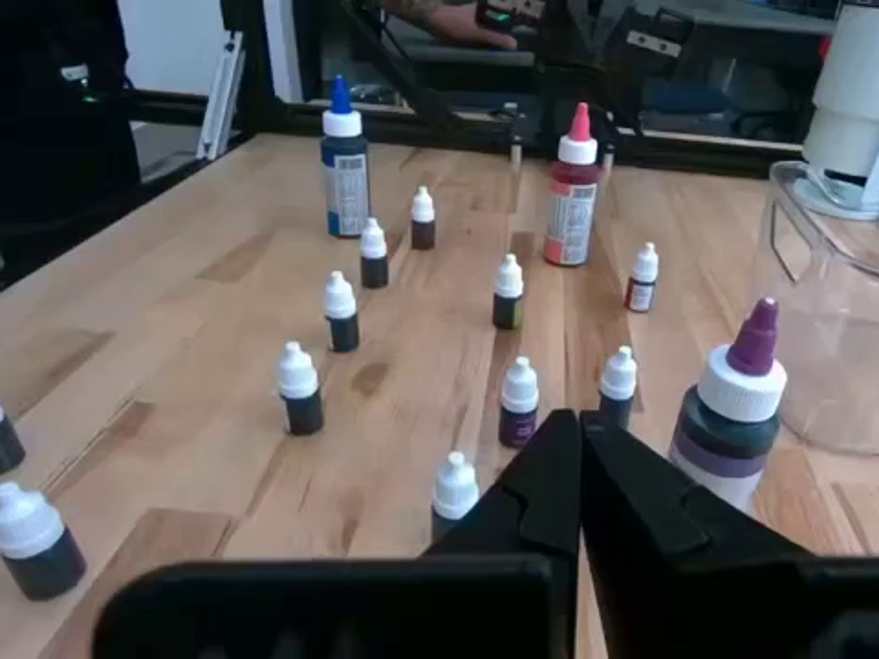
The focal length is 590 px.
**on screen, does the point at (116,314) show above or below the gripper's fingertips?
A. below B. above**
B

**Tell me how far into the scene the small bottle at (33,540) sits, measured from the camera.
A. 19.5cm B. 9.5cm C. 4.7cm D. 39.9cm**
A

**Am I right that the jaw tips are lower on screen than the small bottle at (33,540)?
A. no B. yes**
A

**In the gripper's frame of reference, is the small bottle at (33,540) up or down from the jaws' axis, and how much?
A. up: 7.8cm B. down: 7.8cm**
B

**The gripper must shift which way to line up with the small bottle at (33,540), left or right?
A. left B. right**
A

